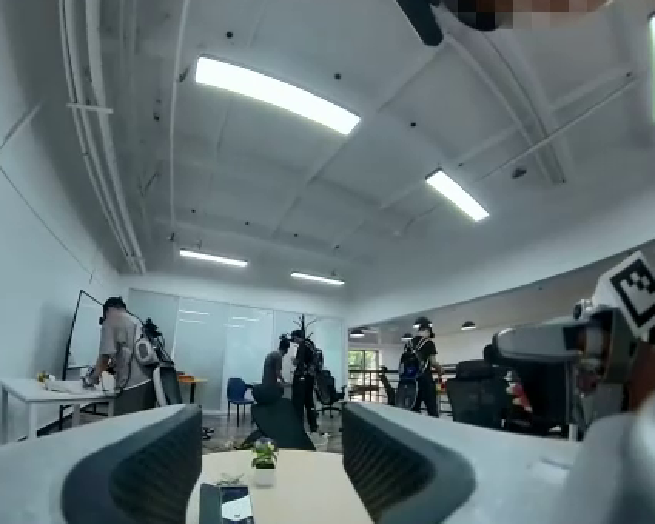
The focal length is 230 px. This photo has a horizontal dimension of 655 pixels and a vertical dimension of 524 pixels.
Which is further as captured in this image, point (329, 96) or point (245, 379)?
point (245, 379)

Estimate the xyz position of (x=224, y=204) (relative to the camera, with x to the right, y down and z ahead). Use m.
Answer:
(-1.787, -1.072, 3.849)

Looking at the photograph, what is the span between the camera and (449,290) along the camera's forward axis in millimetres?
4478

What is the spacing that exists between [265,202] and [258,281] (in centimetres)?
217.6

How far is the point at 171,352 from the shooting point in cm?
365.1

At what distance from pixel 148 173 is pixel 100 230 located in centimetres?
115.3

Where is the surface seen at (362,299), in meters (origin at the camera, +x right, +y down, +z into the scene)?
(0.951, 0.985, 6.185)

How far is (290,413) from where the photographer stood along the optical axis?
1.403 metres

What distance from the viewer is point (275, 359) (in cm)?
369.2

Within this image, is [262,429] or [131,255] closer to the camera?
[262,429]

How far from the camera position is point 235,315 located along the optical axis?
4743 mm

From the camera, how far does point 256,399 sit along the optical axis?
1.255m

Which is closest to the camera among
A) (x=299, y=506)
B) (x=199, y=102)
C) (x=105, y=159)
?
(x=299, y=506)

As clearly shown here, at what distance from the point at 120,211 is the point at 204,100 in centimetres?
170.9

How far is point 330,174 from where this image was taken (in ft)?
11.513

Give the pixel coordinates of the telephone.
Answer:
[228, 523]

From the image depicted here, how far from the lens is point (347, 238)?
17.168 feet

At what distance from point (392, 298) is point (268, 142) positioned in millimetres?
4213
